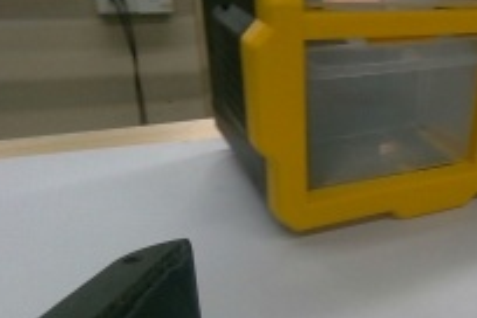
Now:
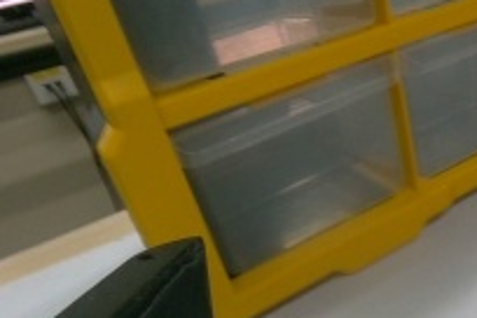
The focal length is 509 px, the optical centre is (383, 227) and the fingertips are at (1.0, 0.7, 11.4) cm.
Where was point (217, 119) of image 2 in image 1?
[344, 45]
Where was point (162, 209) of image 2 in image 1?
[278, 108]
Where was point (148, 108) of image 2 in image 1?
[297, 16]
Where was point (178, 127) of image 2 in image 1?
[314, 41]
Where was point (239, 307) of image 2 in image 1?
[306, 216]
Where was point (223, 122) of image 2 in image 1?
[347, 49]
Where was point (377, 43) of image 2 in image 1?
out of view
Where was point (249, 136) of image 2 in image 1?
[363, 68]
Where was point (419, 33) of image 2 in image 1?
out of view
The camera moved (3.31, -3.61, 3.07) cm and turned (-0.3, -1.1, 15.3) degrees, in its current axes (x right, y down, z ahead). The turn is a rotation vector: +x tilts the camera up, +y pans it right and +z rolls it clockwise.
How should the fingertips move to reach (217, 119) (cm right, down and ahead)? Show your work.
In image 1: (344, 45)
Lens distortion: small
With the camera's turn undone = (344, 45) rotated by (0.3, 1.1, -15.3) degrees = (307, 58)
Shift in x = 307 - 217 = 90 px
Pixels from centre = 307 - 383 = -76 px
Depth = (focal length * move right - pixels from centre * move ahead) / shift = (509 * 3.31 - (-76) * 3.07) / 90 = (1684.79 - (-233.32)) / 90 = 1918.11 / 90 = 21.3 cm
Right of the camera = (x - centre x) * depth / focal length = (217 - 383) * 21.3 / 509 = -6.9 cm
Down from the camera = (y - centre y) * depth / focal length = (119 - 227) * 21.3 / 509 = -4.5 cm
From the fingertips = (right, down, depth) - fingertips = (-6.9, -4.5, 21.3) - (1.0, 0.7, 11.4) = (-7.9, -5.2, 9.9) cm
Between the fingers? no
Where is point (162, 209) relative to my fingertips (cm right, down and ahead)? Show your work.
In image 1: (278, 108)
Lens distortion: small
With the camera's turn undone = (278, 108) rotated by (0.3, 1.1, -15.3) degrees = (260, 136)
Shift in x = 260 - 162 = 98 px
Pixels from centre = 260 - 383 = -123 px
Depth = (focal length * move right - pixels from centre * move ahead) / shift = (509 * 3.31 - (-123) * 3.07) / 98 = (1684.79 - (-377.61)) / 98 = 2062.4 / 98 = 21.0 cm
Right of the camera = (x - centre x) * depth / focal length = (162 - 383) * 21.0 / 509 = -9.1 cm
Down from the camera = (y - centre y) * depth / focal length = (209 - 227) * 21.0 / 509 = -0.7 cm
From the fingertips = (right, down, depth) - fingertips = (-9.1, -0.7, 21.0) - (1.0, 0.7, 11.4) = (-10.1, -1.4, 9.6) cm
Between the fingers? no
